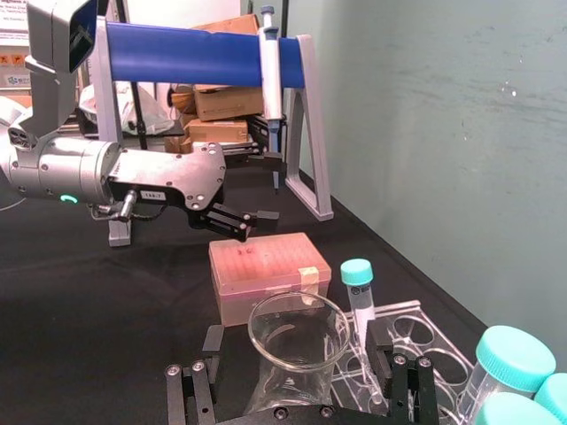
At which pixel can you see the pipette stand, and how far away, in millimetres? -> (185, 55), 442 mm
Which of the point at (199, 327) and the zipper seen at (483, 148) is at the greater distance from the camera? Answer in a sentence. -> This photo doesn't show any zipper.
